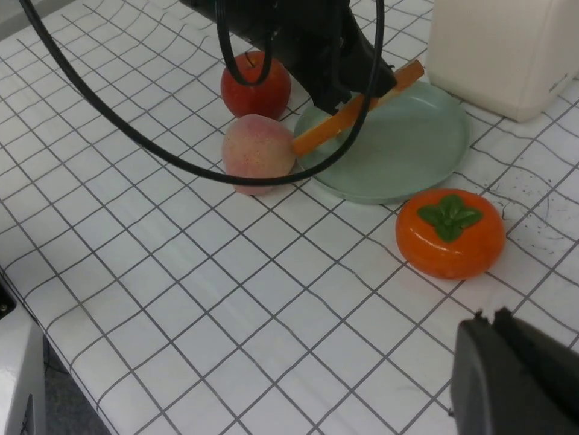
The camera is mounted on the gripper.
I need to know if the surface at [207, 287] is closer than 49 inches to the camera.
yes

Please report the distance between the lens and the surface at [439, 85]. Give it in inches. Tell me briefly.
Approximately 24.6 inches.

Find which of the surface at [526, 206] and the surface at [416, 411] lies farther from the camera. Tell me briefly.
I'd go with the surface at [526, 206].

